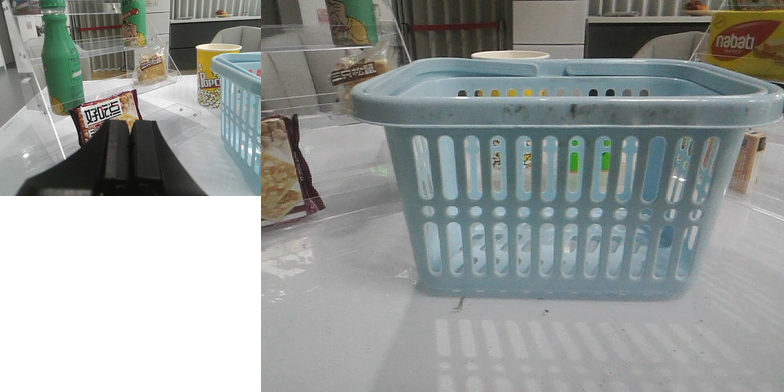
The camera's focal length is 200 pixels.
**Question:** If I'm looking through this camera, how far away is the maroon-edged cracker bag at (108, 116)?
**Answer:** 37.2 cm

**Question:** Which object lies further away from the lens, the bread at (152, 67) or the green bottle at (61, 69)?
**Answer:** the bread

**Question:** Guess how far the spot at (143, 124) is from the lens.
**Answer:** 10.6 cm

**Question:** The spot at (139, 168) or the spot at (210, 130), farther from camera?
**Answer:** the spot at (210, 130)

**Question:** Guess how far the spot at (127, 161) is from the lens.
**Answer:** 8.1 cm

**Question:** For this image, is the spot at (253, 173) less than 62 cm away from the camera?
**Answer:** yep

